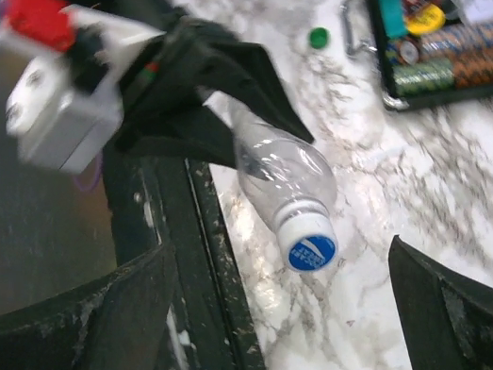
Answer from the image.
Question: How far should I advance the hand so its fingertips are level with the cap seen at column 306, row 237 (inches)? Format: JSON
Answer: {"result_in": 0.9}

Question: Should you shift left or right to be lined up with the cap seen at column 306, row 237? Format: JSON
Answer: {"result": "right"}

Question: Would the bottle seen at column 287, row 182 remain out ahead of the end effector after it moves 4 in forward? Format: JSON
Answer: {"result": false}

